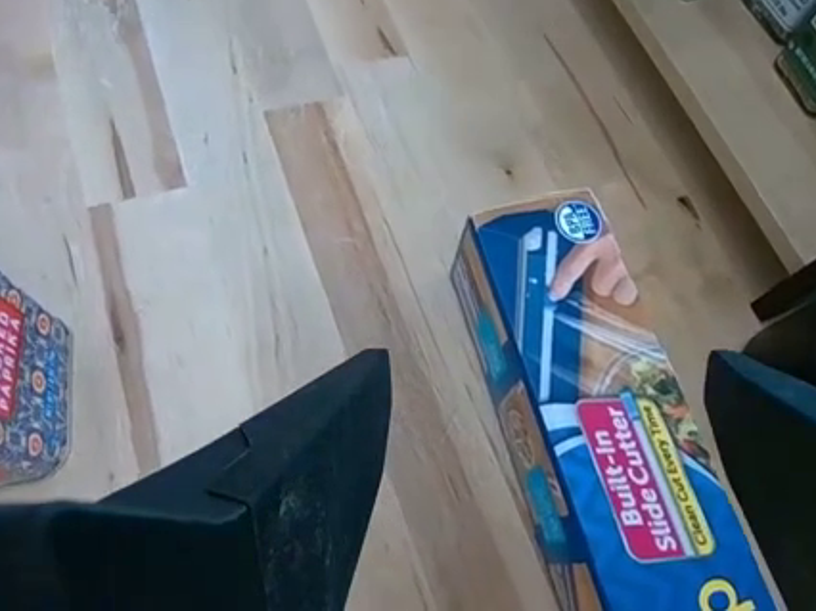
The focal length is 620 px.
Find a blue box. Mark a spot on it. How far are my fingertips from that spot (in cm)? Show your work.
Where the fingertips would meet: at (553, 375), depth ≈ 10.9 cm
Blue box: at (633, 523), depth ≈ 20.8 cm
Forward = object depth - fingertip depth = 20.8 - 10.9 = 9.9 cm
Right of the fingertips ≈ 3.6 cm
Down from the fingertips ≈ 6.7 cm
Distance = √(forward² + right² + down²) = √(9.9² + 3.6² + 6.7²) = 12.5 cm
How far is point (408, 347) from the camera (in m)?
0.279
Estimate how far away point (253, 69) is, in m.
0.328
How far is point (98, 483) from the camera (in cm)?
23.1
